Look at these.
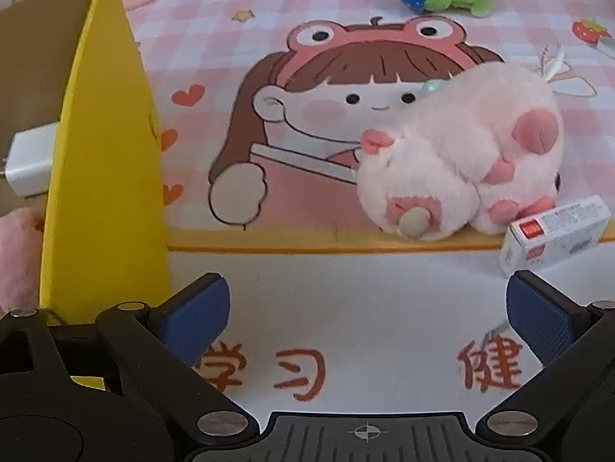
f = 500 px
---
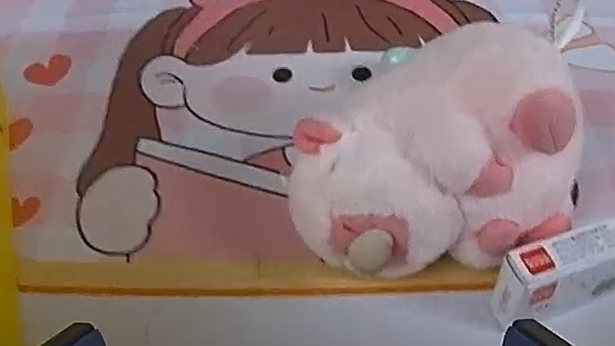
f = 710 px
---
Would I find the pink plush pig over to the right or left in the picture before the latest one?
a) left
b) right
b)
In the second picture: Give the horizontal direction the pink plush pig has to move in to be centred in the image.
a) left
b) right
a)
